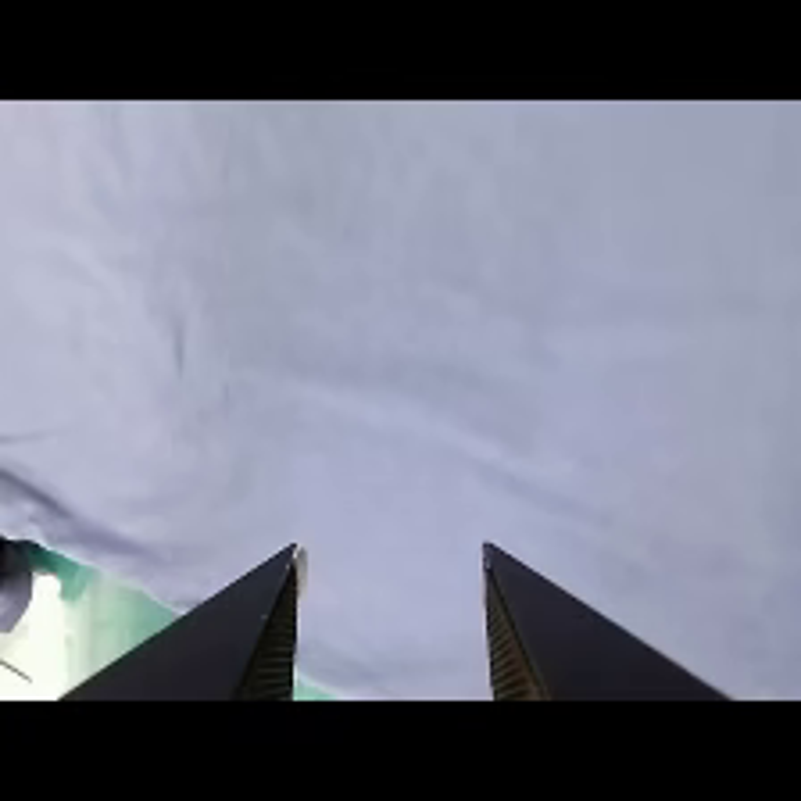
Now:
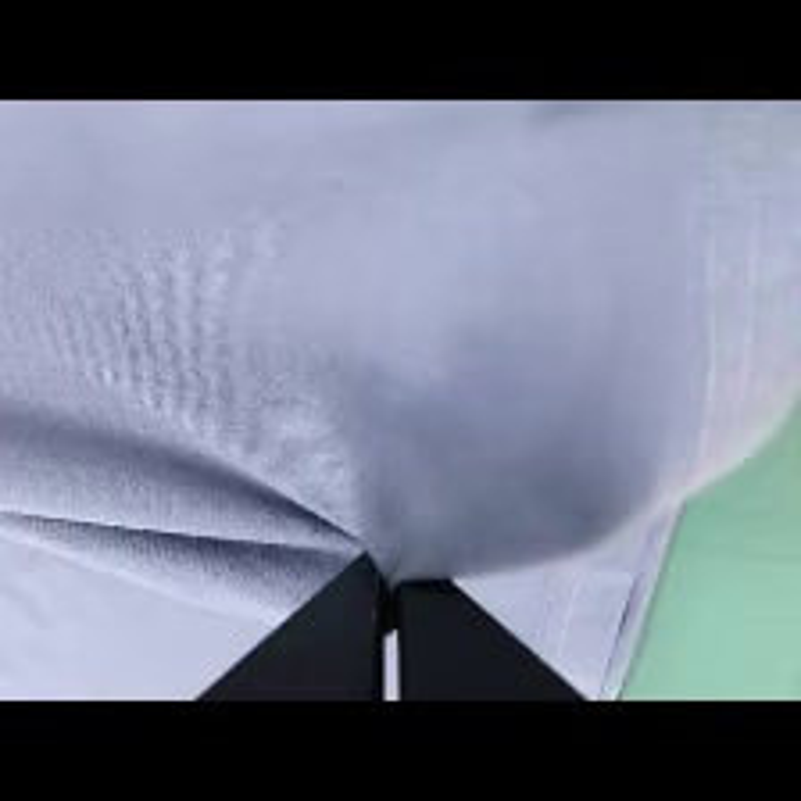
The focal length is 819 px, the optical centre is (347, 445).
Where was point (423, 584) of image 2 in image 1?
on the gripper
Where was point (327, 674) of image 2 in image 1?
on the gripper
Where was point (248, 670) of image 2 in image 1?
on the gripper
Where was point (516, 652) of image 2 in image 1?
on the gripper
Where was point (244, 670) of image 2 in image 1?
on the gripper
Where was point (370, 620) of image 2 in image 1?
on the gripper
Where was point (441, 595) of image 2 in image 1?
on the gripper
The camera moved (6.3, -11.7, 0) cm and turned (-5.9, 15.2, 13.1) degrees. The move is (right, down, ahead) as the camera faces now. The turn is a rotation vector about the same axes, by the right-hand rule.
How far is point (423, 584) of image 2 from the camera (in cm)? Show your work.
Match in image 1: it moves with the camera, so can't triangulate
Depth by eye ≈ 14.7 cm
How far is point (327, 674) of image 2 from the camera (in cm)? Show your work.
Match in image 1: it moves with the camera, so can't triangulate
Depth by eye ≈ 11.1 cm
